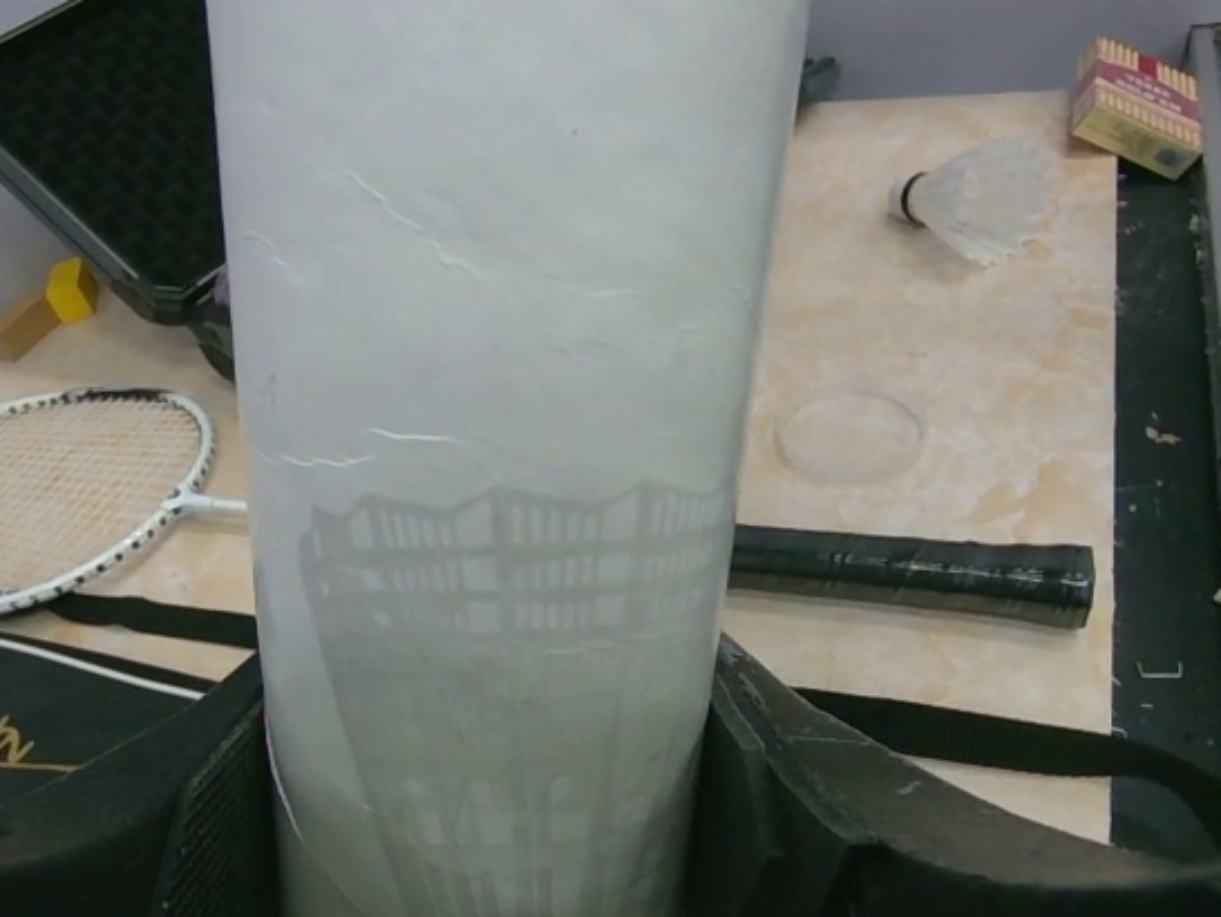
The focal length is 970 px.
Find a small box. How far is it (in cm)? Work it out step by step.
Pixel: (1134, 99)
Edge pixels: (1079, 82), (1200, 135)
Size in the image = √((1200 − 1079)² + (135 − 82)²) = 132 px
Physical size ≈ 7.2 cm
Depth = focal length × physical size / size in the image = 970 × 7.2 / 132 = 52.9 cm
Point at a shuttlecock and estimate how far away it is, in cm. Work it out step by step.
Pixel: (976, 200)
Edge pixels: (959, 156), (1005, 258)
Size in the image = √((1005 − 959)² + (258 − 156)²) = 112 px
Physical size ≈ 5.9 cm
Depth = focal length × physical size / size in the image = 970 × 5.9 / 112 = 51.1 cm
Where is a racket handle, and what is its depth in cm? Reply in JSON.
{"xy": [1027, 584], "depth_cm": 34.7}
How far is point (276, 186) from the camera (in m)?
0.080
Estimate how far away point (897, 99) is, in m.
0.660
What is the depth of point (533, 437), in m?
0.081
